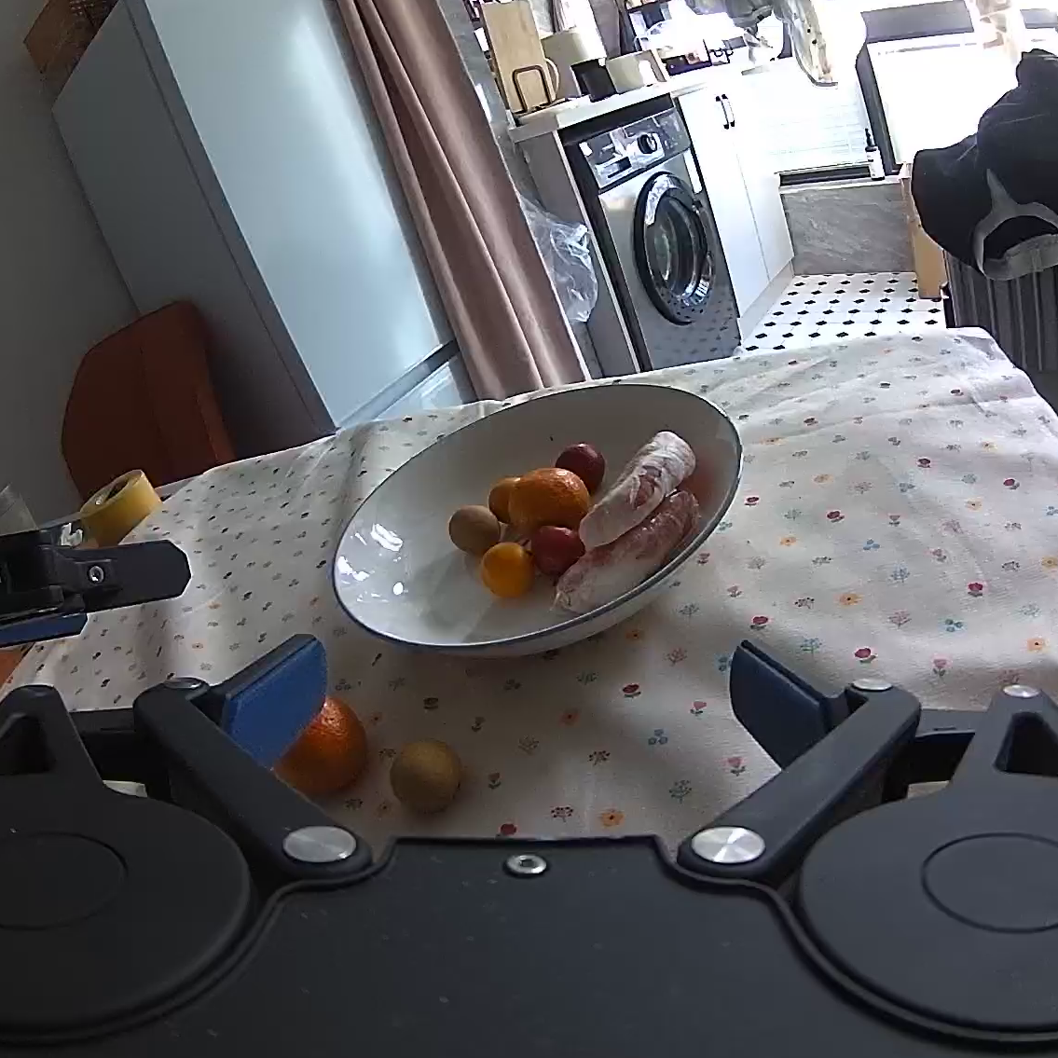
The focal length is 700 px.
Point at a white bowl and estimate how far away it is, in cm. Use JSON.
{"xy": [404, 584], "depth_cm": 33.4}
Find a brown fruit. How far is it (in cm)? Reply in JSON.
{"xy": [424, 769], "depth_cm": 22.6}
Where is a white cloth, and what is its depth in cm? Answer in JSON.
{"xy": [916, 529], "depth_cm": 25.8}
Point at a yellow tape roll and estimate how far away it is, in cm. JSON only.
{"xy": [124, 500], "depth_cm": 55.9}
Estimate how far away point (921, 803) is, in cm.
5.6
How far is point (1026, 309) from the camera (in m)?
0.89
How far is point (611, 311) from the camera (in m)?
1.65
